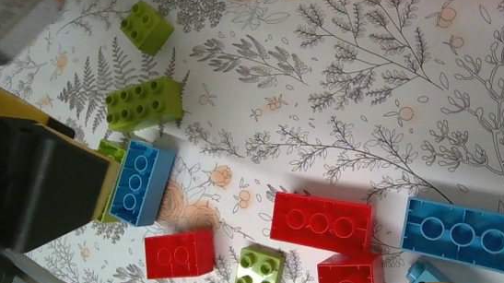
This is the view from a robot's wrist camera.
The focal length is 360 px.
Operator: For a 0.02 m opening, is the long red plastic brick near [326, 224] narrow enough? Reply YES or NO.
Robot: NO
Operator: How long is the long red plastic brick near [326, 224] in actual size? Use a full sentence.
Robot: Lengthwise, the long red plastic brick near [326, 224] comes in at around 0.065 m.
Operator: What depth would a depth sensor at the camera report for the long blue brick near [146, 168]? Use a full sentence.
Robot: The z-distance from the camera to the long blue brick near [146, 168] is 0.284 m.
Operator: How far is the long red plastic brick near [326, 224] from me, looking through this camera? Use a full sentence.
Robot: The long red plastic brick near [326, 224] has a depth from the camera of 0.229 m.
